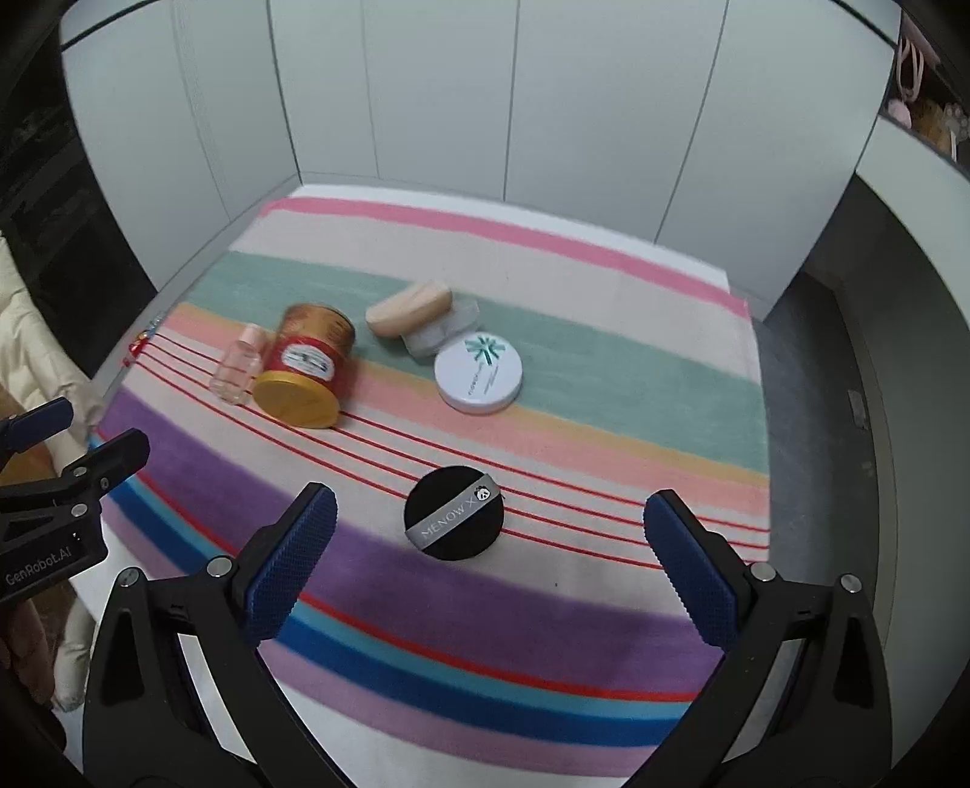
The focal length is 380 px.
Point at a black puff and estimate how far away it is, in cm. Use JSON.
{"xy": [453, 513], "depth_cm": 18.8}
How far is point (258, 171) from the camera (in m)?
1.035
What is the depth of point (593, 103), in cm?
70.2
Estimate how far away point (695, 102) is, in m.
0.580
